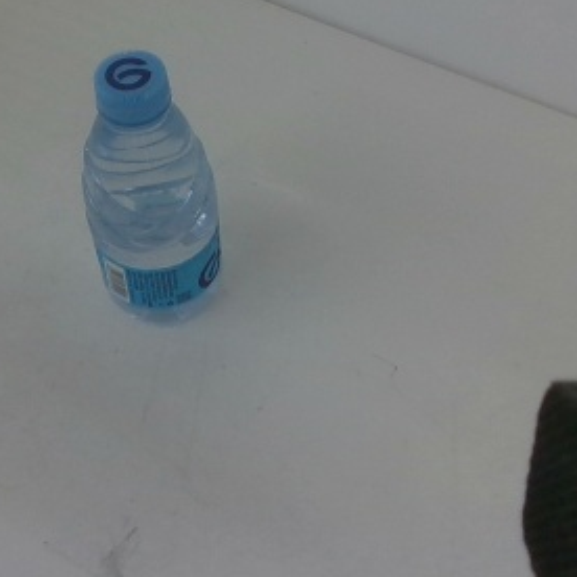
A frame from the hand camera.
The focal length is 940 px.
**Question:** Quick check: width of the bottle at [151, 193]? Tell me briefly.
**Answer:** About 6.0 cm across.

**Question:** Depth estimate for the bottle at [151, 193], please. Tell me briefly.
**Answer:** 42.4 cm.

